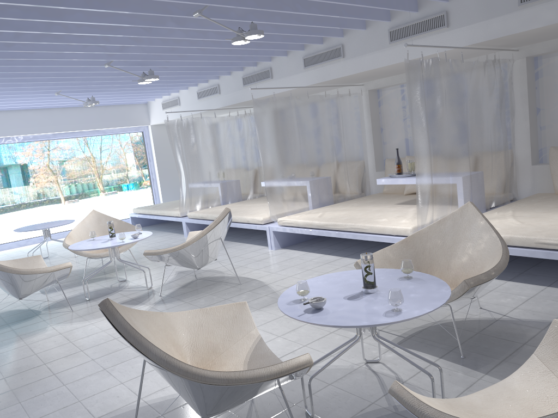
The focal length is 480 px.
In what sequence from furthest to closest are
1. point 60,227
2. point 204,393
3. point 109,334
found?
point 60,227, point 109,334, point 204,393

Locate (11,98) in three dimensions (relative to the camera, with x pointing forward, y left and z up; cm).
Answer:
(732, 405, 168)

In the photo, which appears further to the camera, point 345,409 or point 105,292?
point 105,292

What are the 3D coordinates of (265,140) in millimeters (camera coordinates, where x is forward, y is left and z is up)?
(5864, 162, 837)

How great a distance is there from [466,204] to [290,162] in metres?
3.17

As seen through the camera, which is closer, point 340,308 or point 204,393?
point 204,393

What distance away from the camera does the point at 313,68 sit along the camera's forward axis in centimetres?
630

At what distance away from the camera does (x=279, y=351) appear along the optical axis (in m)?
3.05

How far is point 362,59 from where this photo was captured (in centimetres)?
567

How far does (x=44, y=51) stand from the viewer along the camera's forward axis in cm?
472

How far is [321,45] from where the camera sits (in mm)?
6122

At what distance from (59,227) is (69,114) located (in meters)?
2.90

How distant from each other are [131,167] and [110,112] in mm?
2350

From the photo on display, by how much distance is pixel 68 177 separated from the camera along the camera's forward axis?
430 inches

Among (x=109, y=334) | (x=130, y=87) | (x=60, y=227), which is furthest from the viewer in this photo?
(x=60, y=227)

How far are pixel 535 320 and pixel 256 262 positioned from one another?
308 centimetres

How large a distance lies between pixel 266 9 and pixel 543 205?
315 cm

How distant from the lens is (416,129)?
4.20 metres

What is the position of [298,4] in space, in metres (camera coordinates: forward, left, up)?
(4.43, -0.18, 1.88)

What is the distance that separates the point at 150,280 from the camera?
16.3ft

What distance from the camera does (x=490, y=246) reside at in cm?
295

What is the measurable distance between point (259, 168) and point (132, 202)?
15.4ft
